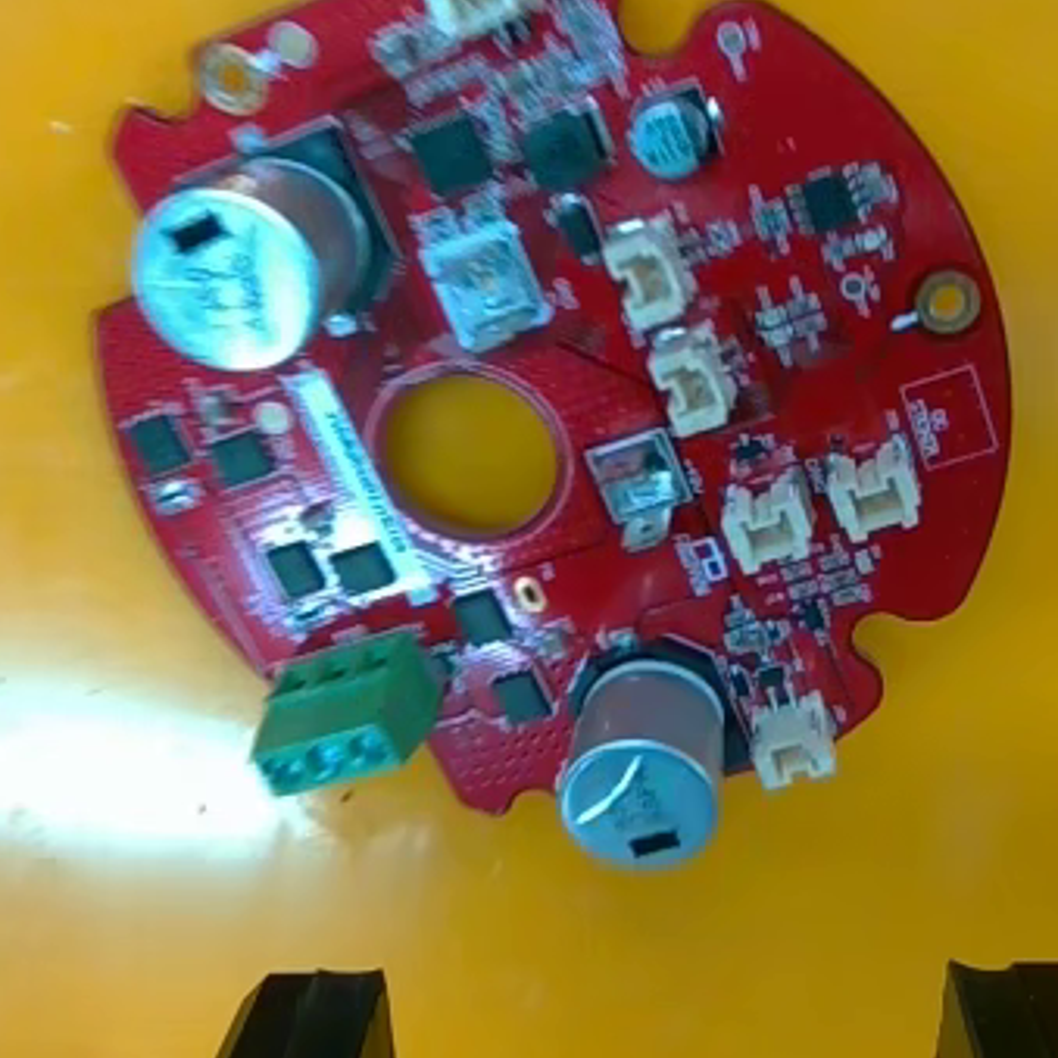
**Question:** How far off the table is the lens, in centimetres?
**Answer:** 12.4 centimetres

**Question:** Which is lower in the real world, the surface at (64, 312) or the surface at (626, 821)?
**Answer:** the surface at (64, 312)

